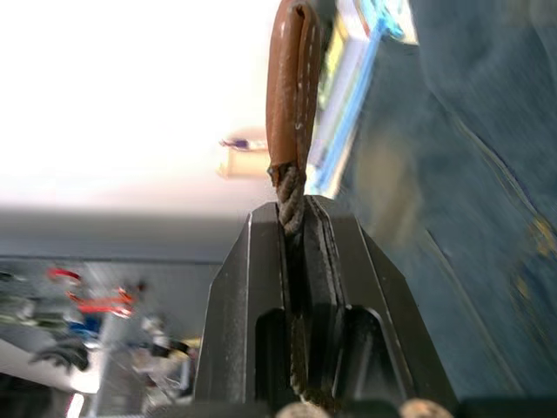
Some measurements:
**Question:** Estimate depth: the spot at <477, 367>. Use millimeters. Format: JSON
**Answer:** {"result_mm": 224}

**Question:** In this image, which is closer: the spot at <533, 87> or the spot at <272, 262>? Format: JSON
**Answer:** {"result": "spot at <272, 262>"}

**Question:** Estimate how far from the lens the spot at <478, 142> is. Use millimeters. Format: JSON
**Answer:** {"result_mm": 230}

